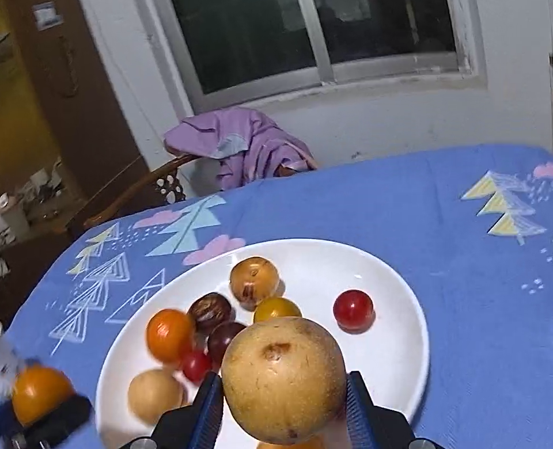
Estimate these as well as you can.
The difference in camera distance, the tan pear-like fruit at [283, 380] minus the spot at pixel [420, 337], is -10.8 centimetres.
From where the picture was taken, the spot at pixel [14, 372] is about 28.2 centimetres away.
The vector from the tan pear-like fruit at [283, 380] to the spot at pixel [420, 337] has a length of 14.3 centimetres.
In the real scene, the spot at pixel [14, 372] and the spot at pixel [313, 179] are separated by 45.4 centimetres, point to point.
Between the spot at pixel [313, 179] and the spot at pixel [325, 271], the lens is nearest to the spot at pixel [325, 271].
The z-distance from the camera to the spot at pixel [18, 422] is 13.5 centimetres.
